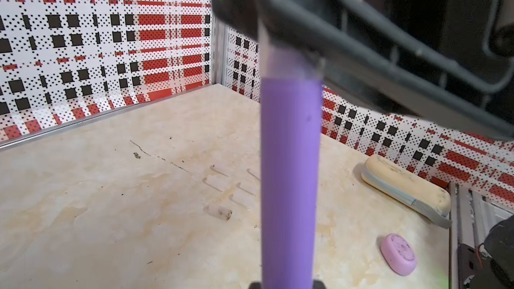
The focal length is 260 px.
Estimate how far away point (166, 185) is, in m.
0.433
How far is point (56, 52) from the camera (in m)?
0.486
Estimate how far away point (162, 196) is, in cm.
41.4
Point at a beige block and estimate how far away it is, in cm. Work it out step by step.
Location: (406, 187)
Endpoints: (401, 203), (418, 176)
Apparent size = √((418 - 401)² + (203 - 176)²) = 32 px
Actual size ≈ 6.4 cm
Depth = focal length · actual size / apparent size = 260 · 6.4 / 32 = 52.0 cm
